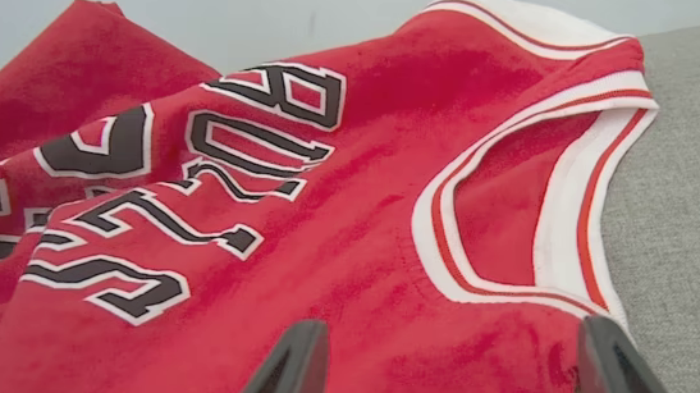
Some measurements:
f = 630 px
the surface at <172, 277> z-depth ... 221 millimeters
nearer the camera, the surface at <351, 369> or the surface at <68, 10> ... the surface at <351, 369>
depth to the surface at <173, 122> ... 273 millimeters
